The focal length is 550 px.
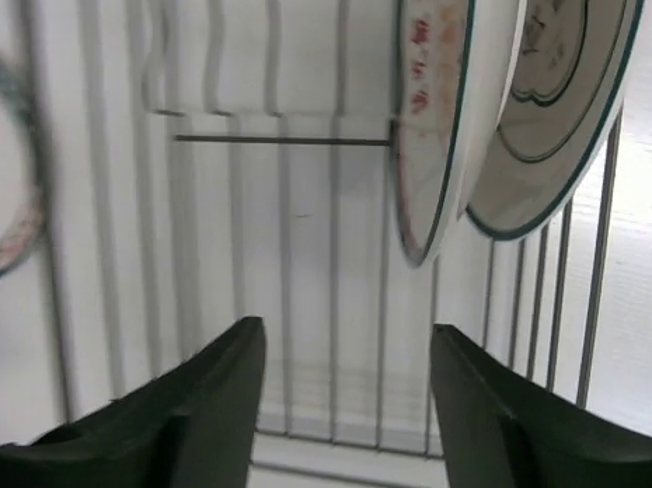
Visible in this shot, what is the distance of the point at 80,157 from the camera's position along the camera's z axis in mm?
380

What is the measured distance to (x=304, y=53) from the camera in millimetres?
329

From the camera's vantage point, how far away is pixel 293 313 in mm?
363

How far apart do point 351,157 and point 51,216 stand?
0.717ft

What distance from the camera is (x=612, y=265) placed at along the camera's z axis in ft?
1.01

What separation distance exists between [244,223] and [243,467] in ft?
0.82

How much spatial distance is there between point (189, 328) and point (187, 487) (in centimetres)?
31.5

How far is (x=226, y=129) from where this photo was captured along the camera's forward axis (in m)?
0.35

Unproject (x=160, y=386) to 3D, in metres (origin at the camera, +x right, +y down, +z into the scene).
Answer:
(-0.029, 0.025, 0.097)

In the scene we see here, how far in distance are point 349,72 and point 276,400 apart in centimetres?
22.0

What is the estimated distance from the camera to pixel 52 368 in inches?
16.60

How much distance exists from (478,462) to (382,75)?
0.27m

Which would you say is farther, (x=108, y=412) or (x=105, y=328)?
(x=105, y=328)

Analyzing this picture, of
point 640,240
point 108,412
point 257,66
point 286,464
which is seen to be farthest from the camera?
point 286,464

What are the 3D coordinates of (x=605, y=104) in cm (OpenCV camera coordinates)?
(8.6, -4.3, 16.6)

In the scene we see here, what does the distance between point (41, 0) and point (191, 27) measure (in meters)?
0.11

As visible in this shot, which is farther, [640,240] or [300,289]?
[300,289]

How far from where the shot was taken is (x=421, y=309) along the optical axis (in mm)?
341

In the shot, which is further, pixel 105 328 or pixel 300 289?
pixel 105 328

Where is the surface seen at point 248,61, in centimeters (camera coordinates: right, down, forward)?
(-4.6, -11.1, 33.8)

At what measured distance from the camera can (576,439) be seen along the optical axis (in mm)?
68

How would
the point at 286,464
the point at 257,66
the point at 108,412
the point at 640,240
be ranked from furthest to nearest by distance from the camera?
the point at 286,464
the point at 257,66
the point at 640,240
the point at 108,412

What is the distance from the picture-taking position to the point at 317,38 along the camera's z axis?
32.5cm
